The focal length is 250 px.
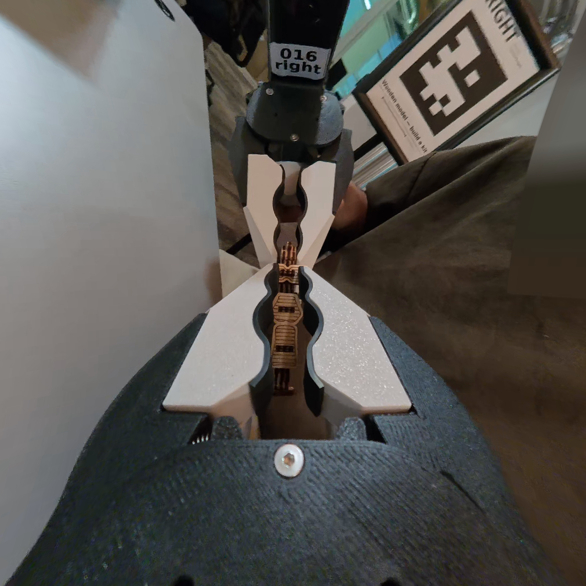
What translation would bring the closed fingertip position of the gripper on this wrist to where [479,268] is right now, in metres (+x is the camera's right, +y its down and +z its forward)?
(0.177, -0.009, 0.082)

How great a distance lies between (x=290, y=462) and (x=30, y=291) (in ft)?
0.414

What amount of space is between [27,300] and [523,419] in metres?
0.291

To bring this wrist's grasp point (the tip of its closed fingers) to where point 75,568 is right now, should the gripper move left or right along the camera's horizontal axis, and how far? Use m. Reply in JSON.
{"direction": "left", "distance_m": 0.033}

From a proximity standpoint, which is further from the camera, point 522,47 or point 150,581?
point 522,47

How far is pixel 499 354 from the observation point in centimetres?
19.5

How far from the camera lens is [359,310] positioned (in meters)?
0.099

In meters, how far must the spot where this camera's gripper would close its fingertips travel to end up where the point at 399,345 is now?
0.085

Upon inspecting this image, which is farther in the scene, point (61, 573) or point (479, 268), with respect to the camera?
point (479, 268)

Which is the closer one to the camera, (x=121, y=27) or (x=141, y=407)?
(x=141, y=407)

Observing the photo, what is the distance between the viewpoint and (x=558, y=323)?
0.187 metres

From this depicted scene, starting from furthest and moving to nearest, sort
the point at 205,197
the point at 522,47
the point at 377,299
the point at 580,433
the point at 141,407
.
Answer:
the point at 522,47
the point at 377,299
the point at 205,197
the point at 580,433
the point at 141,407

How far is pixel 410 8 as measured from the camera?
318.8 centimetres

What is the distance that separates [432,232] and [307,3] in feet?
0.769

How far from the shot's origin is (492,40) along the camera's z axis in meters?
0.482

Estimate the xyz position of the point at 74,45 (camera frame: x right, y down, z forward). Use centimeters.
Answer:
(-16.0, -18.2, 18.0)

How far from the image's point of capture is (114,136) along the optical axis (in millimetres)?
174

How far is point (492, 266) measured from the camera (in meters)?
0.229

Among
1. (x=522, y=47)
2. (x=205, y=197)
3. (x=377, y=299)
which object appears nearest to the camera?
(x=205, y=197)

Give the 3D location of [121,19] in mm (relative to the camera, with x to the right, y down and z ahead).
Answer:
(-170, -271, 243)

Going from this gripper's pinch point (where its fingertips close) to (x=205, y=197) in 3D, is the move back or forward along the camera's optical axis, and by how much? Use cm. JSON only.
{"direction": "forward", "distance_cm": 7.6}

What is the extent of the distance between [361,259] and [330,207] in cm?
16.2

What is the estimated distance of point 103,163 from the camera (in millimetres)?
158

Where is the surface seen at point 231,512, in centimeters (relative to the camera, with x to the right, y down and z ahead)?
(-1.1, 3.9, 4.3)

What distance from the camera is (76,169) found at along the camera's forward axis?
0.142 m

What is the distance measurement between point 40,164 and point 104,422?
0.146 meters

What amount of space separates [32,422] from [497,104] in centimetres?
80.5
